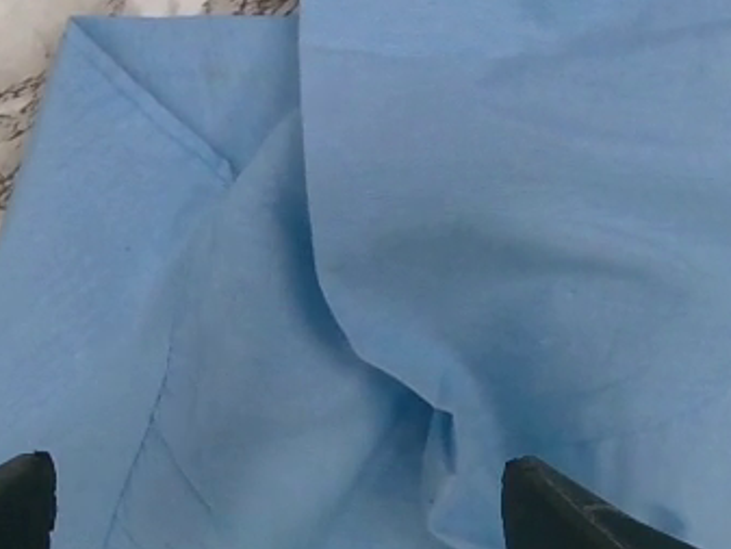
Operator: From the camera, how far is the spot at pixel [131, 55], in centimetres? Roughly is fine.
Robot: about 25 centimeters
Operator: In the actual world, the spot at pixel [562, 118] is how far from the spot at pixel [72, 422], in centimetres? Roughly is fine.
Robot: about 16 centimeters
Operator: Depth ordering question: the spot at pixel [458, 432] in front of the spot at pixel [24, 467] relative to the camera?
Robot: nope
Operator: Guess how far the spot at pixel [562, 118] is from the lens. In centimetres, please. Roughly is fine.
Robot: about 23 centimeters
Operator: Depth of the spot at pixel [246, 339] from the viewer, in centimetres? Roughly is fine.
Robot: about 22 centimeters
